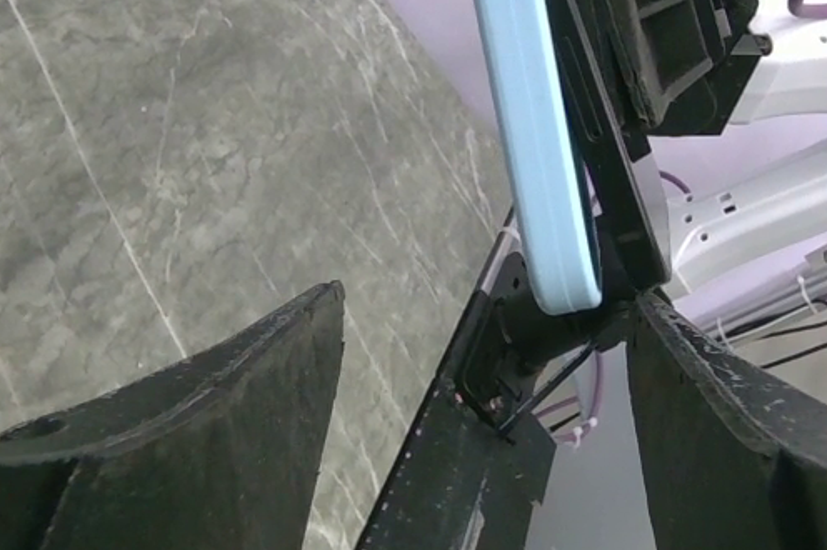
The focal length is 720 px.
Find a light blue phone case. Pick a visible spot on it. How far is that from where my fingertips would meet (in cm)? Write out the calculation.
Where the fingertips would meet: at (483, 302), depth ≈ 14.9 cm
Light blue phone case: at (552, 245), depth ≈ 13.4 cm
Forward = object depth - fingertip depth = 13.4 - 14.9 = -1.5 cm
Right of the fingertips ≈ 1.3 cm
Down from the fingertips ≈ -1.2 cm
Straight-line distance = sqrt(forward^2 + right^2 + down^2) = sqrt((-1.5)^2 + 1.3^2 + (-1.2)^2) = 2.3 cm
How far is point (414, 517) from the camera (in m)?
0.426
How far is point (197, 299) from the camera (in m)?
0.379
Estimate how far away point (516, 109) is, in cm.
12.8
